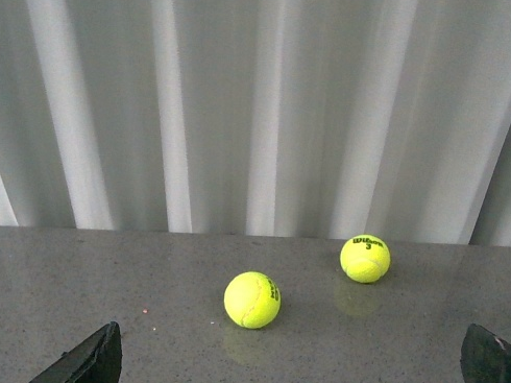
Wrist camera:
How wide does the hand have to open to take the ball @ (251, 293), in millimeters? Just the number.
66

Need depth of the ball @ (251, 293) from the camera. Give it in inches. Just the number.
19

